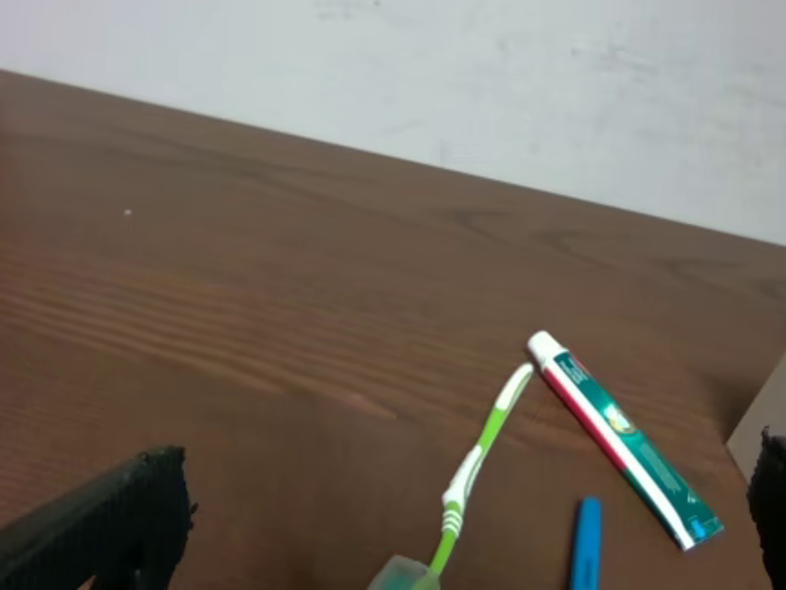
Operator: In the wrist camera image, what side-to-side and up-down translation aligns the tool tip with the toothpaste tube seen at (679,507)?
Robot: The end effector points straight at the toothpaste tube seen at (679,507) after shifting 0.110 m to the right and 0.167 m down.
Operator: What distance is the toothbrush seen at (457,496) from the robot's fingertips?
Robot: Measured at the fingertips, my distance to the toothbrush seen at (457,496) is 0.197 m.
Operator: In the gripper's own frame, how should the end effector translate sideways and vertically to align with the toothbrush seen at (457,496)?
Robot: To line the gripper up with the toothbrush seen at (457,496) in its own frame, it should move 0.001 m to the left and 0.148 m down.
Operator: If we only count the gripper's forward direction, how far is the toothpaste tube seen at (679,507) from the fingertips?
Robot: The along-axis distance from the fingertips to the toothpaste tube seen at (679,507) works out to 0.140 m.
